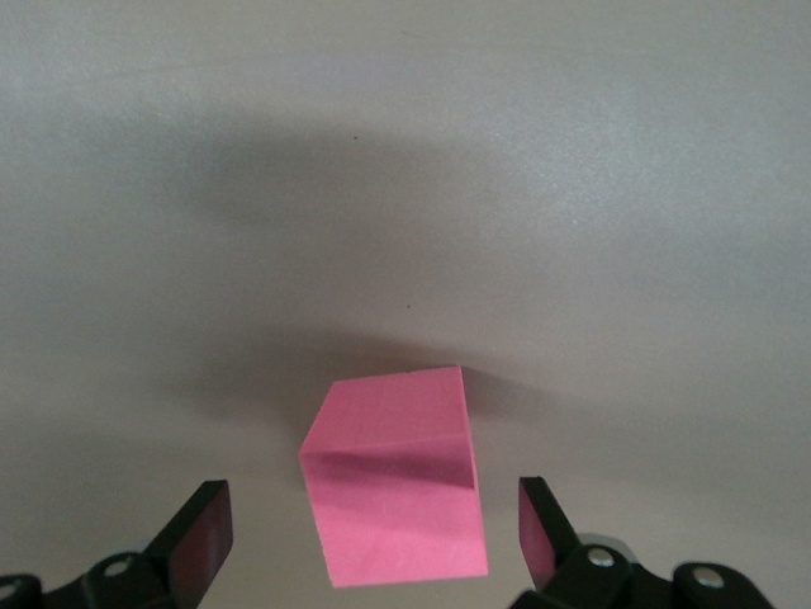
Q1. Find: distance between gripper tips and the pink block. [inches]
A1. 0.6in

